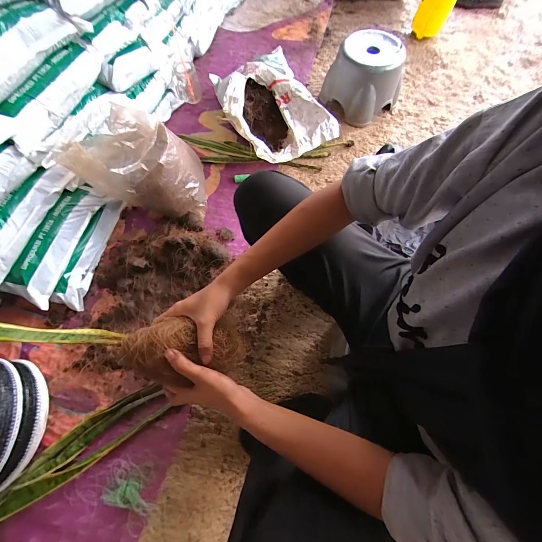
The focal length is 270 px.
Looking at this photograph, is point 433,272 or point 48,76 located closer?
point 433,272

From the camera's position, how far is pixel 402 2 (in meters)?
1.178

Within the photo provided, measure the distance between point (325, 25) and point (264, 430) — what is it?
149.0 cm

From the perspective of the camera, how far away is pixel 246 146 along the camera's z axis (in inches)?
36.14

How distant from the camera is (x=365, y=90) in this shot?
865mm

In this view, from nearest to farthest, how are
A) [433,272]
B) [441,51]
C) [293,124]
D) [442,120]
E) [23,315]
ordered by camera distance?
[433,272], [23,315], [293,124], [442,120], [441,51]

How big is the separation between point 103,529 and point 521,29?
7.126ft

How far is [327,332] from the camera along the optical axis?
71.7 cm

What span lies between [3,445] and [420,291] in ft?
2.415

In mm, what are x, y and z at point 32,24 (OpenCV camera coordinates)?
(-476, -493, 538)

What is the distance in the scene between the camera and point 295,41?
1097 millimetres

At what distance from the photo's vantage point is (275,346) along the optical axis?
70.2 cm

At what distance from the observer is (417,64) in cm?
106.7

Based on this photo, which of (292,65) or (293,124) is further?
(292,65)

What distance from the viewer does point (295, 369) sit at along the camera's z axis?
2.245 feet

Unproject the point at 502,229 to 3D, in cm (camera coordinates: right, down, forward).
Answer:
(17.9, -3.2, 20.9)

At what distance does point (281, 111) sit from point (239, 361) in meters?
0.783

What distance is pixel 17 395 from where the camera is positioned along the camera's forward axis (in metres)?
0.526

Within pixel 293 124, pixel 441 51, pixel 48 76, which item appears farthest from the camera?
pixel 441 51

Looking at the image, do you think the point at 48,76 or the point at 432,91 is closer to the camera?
the point at 48,76

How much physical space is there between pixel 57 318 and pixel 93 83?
619mm

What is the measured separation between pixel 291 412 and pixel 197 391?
0.411 feet

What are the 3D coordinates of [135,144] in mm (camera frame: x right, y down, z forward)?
(-311, -290, 618)
